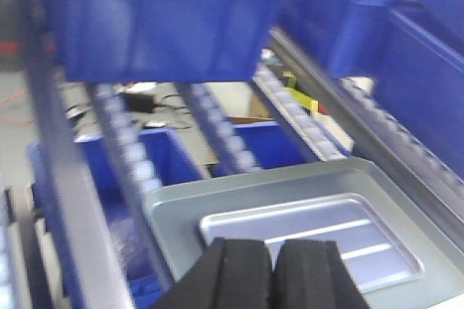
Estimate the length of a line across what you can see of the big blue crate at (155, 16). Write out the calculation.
True span ≈ 33.3 cm
Edge pixels: (47, 16), (275, 16)
Apparent span = 275 − 47 = 228 px
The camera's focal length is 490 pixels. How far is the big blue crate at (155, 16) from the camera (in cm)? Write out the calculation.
Depth = focal length × true span ÷ apparent span = 490 × 33.3 ÷ 228 = 71.6 cm
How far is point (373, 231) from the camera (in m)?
0.61
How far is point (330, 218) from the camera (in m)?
0.61
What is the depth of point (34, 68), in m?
0.68
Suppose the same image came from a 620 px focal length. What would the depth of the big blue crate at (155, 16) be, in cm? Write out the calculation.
Depth = focal length × true span ÷ apparent span = 620 × 33.3 ÷ 228 = 90.6 cm
